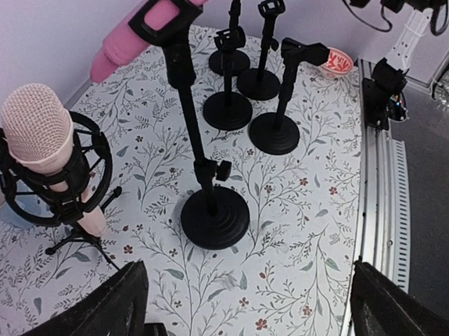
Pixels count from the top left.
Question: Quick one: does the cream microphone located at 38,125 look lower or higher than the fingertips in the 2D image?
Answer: higher

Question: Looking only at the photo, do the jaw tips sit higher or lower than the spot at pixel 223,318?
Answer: higher

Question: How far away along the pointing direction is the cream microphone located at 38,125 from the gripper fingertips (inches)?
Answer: 2

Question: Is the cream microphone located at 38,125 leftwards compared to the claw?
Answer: yes

